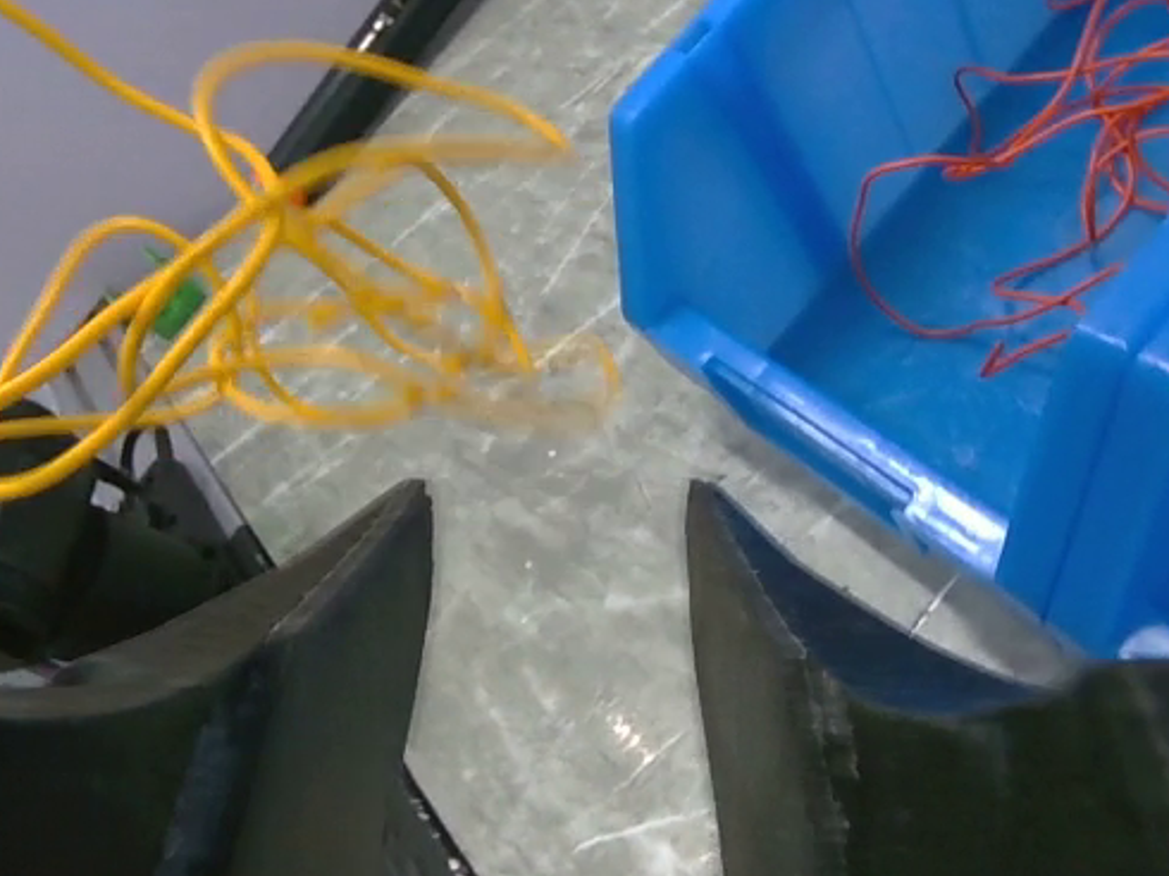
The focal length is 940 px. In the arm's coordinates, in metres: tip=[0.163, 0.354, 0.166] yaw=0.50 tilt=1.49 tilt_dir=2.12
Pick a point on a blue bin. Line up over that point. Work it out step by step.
Blue bin: pixel (1139, 480)
Where the gripper would land: (874, 722)
Offset right in the image ≈ 0.079 m
Offset up in the image ≈ 0.009 m
Image right, in the arm's axes = (cos(yaw), sin(yaw)) = (cos(0.50), sin(0.50)) = (0.878, 0.479)
Image up, in the arm's axes = (-sin(yaw), cos(yaw)) = (-0.479, 0.878)
Move = offset right · image right + offset up · image up = 0.079 · (0.878, 0.479) + 0.009 · (-0.479, 0.878) = (0.065, 0.046) m
Target = tip + move = (0.163, 0.354) + (0.065, 0.046) = (0.228, 0.400) m
Length of the move = √(0.065² + 0.046²) = 0.080 m
Lined up before moving (within 0.02 m)? 0.080 ≥ 0.02, so no
